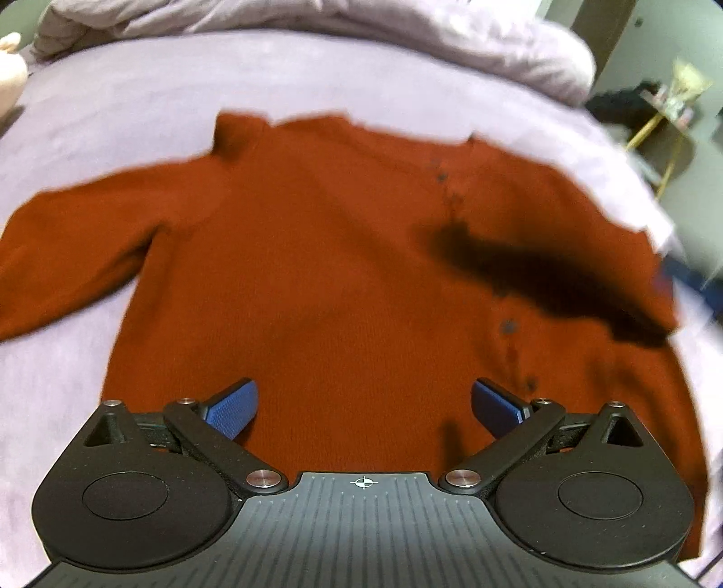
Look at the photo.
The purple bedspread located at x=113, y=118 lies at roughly thirty-one centimetres from the camera.
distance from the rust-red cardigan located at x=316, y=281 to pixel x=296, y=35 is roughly seventy-two centimetres
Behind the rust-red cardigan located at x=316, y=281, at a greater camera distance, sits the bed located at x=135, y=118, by thirteen centimetres.
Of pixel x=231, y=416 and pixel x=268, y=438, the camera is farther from pixel x=268, y=438.
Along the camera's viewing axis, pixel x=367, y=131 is thirty-two centimetres out.
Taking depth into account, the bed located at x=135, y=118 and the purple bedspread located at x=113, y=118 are five centimetres apart.
